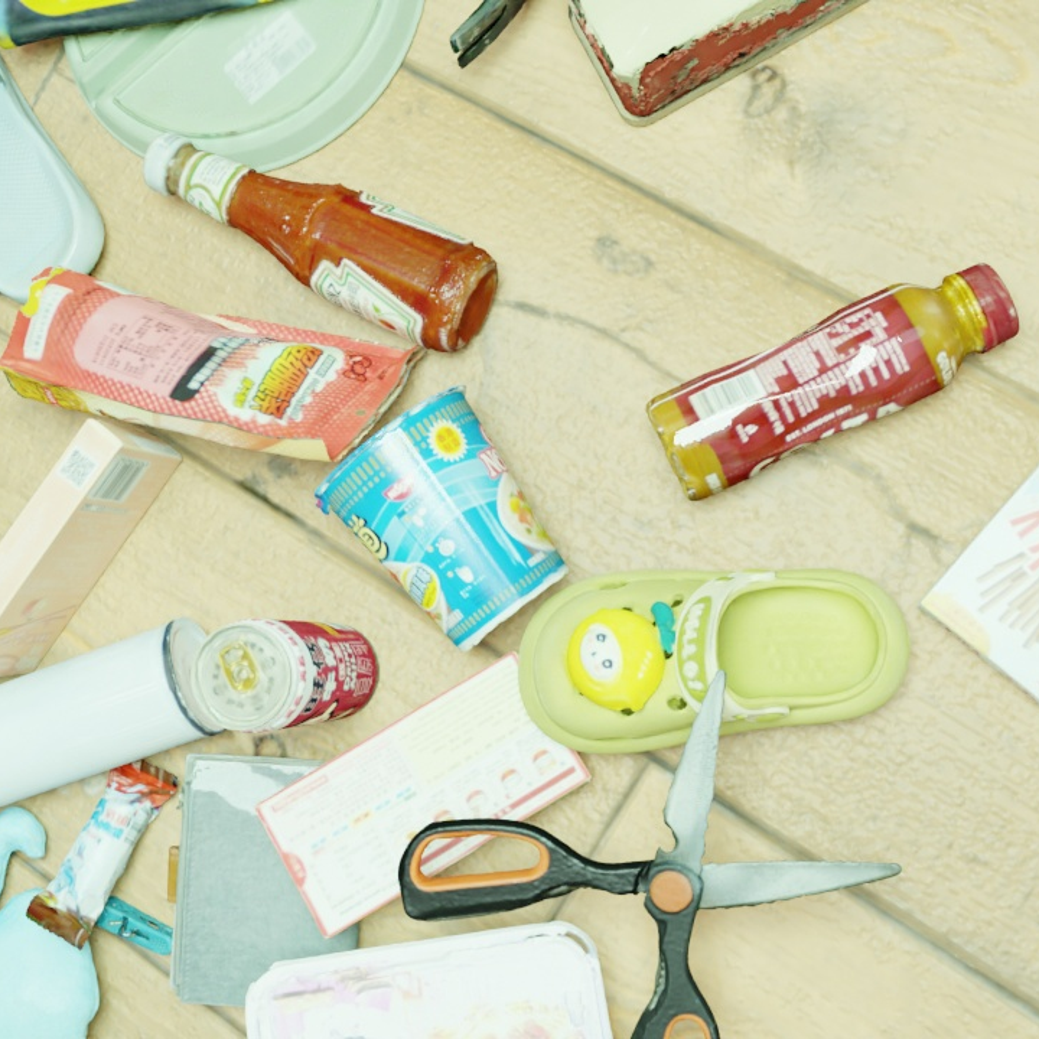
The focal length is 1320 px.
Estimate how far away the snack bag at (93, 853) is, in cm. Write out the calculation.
Edge pixels: (152, 765), (52, 933)
Physical span across the line of sight ≈ 10.7 cm
Span in the image = √((152 − 52)² + (933 − 765)²) = 196 px
Distance from the camera = focal length × physical span / span in the image = 1320 × 10.7 / 196 = 72.1 cm
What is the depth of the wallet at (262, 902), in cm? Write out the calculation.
Edge pixels: (241, 756), (241, 1006)
Physical span across the line of sight ≈ 13.4 cm
Span in the image = 1006 − 756 = 250 px
Distance from the camera = focal length × physical span / span in the image = 1320 × 13.4 / 250 = 70.8 cm
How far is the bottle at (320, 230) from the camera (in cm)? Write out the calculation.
Edge pixels: (143, 155), (488, 312)
Physical span across the line of sight ≈ 20.6 cm
Span in the image = √((488 − 143)² + (312 − 155)²) = 379 px
Distance from the camera = focal length × physical span / span in the image = 1320 × 20.6 / 379 = 71.7 cm
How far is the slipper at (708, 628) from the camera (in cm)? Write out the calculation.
Edge pixels: (518, 672), (908, 637)
Physical span across the line of sight ≈ 18.8 cm
Span in the image = √((908 − 518)² + (672 − 637)²) = 392 px
Distance from the camera = focal length × physical span / span in the image = 1320 × 18.8 / 392 = 63.3 cm
